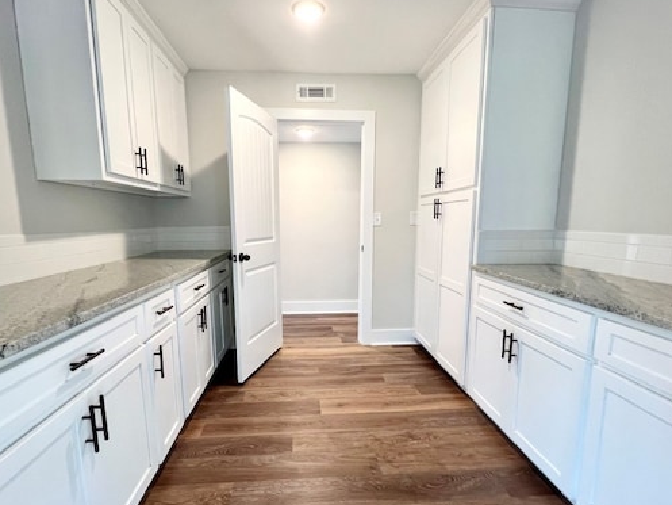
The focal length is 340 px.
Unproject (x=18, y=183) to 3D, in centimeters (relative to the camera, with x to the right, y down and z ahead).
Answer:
(-139, -30, 143)

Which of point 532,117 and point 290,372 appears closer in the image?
point 532,117

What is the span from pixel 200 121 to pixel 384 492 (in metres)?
2.84

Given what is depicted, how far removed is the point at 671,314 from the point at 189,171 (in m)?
2.95

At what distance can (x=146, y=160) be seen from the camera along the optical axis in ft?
6.57

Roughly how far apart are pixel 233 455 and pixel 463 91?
249 cm

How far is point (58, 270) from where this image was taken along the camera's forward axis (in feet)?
5.29

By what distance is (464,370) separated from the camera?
84.1 inches

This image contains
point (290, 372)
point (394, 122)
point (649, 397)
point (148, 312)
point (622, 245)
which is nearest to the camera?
point (649, 397)

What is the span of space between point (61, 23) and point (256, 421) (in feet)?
7.11

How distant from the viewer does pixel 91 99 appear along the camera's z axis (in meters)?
1.57

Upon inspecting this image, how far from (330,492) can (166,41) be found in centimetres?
284

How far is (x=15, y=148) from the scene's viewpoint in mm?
1438

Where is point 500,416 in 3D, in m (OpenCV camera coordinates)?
(0.86, 0.87, 1.74)

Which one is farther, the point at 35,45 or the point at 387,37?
the point at 387,37

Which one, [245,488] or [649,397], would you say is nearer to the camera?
[649,397]

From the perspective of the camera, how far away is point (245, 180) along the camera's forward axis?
7.44ft

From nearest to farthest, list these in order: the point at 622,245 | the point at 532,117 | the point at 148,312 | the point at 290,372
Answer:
the point at 148,312
the point at 622,245
the point at 532,117
the point at 290,372

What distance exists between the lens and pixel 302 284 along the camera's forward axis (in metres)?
4.23

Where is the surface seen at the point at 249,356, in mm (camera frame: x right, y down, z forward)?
(-637, 769, 2374)

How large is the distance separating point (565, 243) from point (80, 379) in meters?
2.40

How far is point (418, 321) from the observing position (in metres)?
2.97

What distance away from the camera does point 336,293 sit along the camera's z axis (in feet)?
14.0
